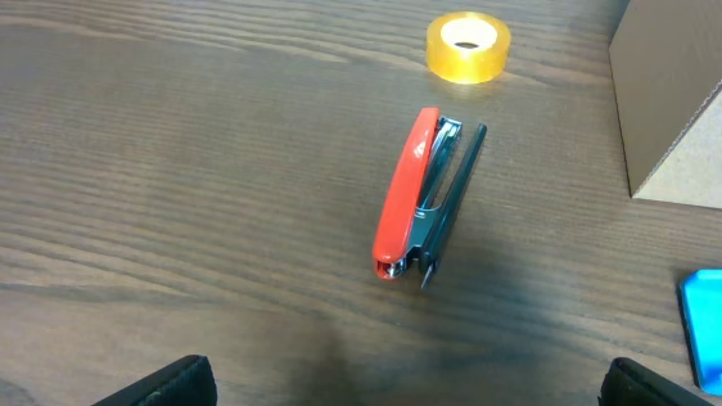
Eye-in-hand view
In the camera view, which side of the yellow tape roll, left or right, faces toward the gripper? left
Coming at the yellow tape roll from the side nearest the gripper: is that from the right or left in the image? left
